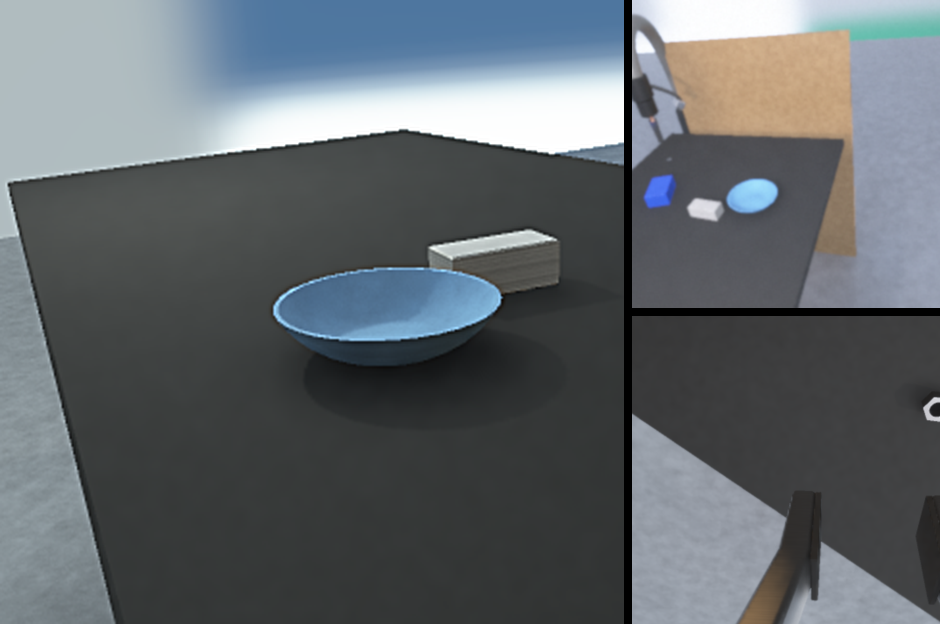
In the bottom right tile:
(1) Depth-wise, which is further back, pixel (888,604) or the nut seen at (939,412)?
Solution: pixel (888,604)
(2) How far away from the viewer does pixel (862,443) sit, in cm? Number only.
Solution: 20.5
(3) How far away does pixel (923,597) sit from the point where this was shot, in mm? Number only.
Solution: 288
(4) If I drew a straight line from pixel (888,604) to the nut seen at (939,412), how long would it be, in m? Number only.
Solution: 1.649
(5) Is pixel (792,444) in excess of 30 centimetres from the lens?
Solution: Nope.
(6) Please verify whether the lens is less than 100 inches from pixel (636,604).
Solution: Yep.
